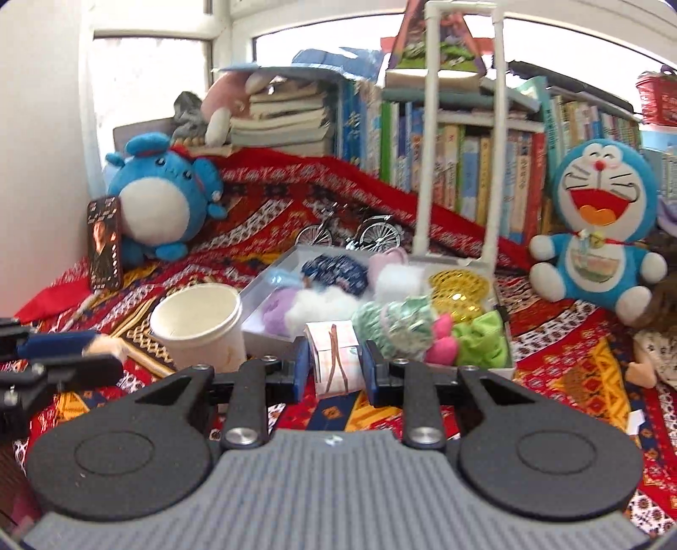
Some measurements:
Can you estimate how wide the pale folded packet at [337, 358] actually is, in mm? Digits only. 19
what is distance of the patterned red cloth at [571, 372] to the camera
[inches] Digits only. 10.0
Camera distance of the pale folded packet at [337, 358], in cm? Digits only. 12.9
